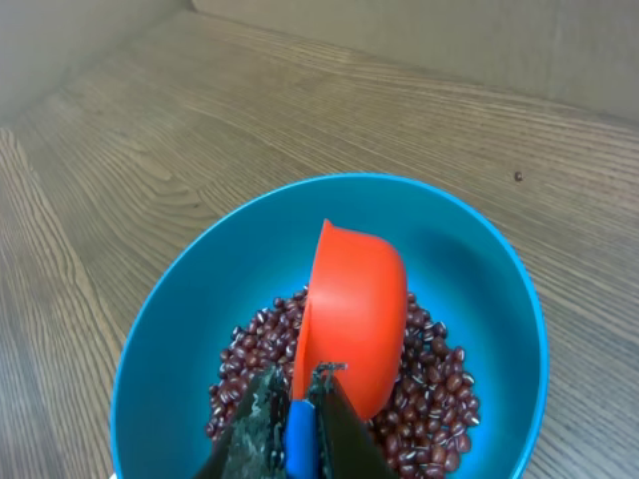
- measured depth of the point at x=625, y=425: 20.4 cm
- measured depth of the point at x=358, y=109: 42.8 cm
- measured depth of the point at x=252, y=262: 23.5 cm
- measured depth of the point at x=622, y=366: 21.9 cm
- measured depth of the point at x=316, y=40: 55.2 cm
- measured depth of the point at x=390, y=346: 11.9 cm
